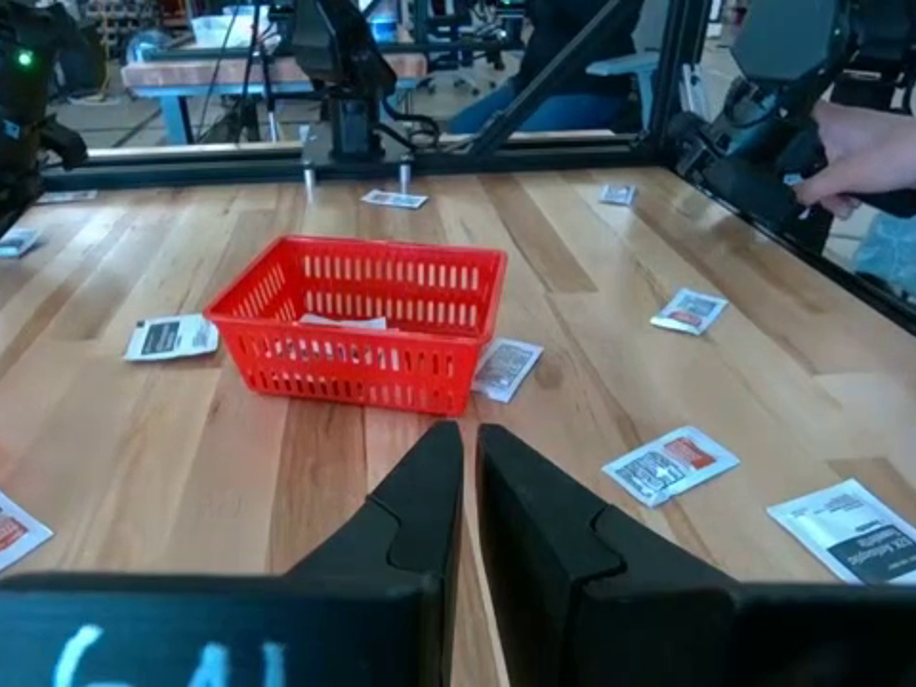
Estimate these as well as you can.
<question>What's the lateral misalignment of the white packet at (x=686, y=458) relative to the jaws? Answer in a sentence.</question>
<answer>With respect to the gripper tips, the lateral displacement of the white packet at (x=686, y=458) is 12 cm to the right.</answer>
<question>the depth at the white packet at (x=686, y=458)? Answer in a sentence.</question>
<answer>The white packet at (x=686, y=458) sits 31 cm from the camera.</answer>
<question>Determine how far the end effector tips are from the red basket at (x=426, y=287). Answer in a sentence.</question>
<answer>The gap from the gripper tips to the red basket at (x=426, y=287) is around 29 cm.</answer>
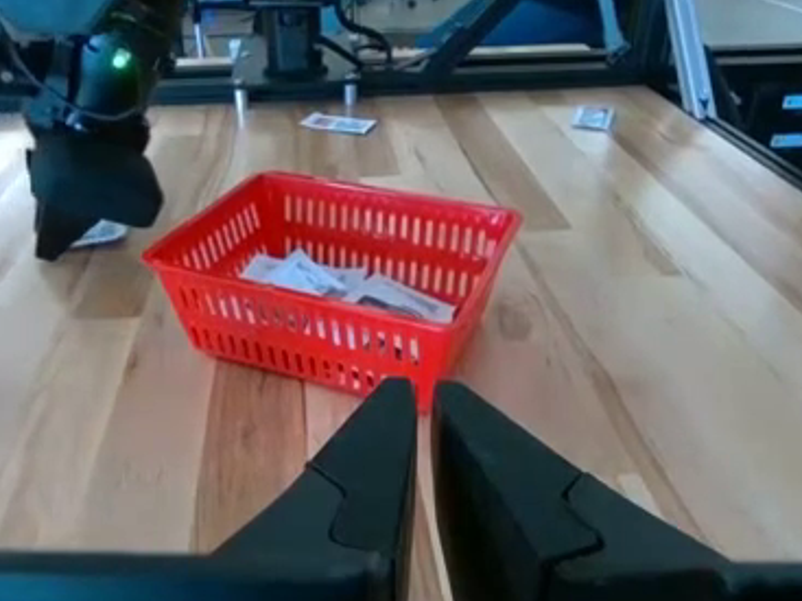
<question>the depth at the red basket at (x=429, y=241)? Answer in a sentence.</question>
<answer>The red basket at (x=429, y=241) sits 38 cm from the camera.</answer>
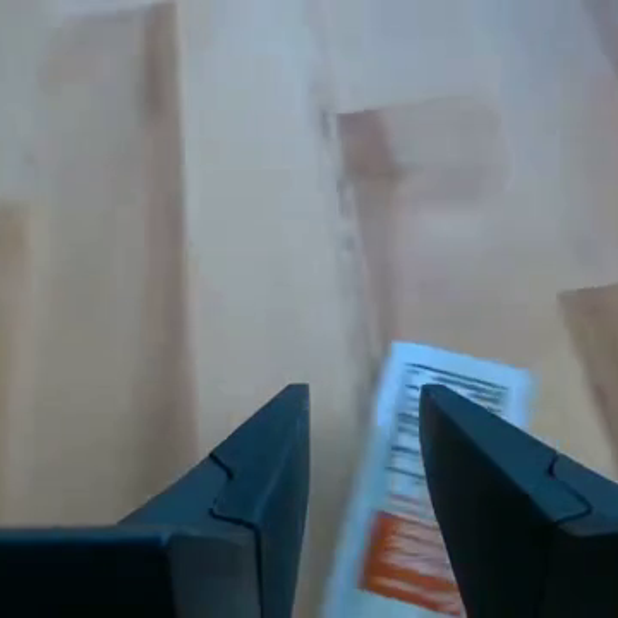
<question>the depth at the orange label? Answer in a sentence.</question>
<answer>The orange label sits 13 cm from the camera.</answer>
